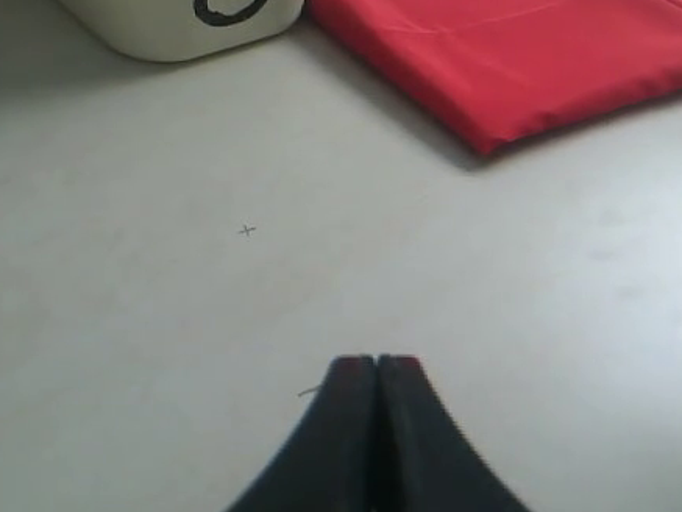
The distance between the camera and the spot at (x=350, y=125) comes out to forty-eight centimetres.
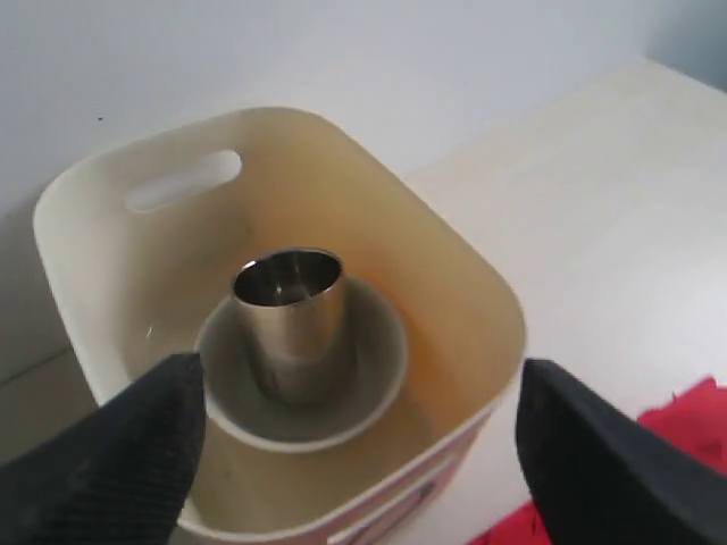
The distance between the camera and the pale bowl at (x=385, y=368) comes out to thirty-four centimetres.
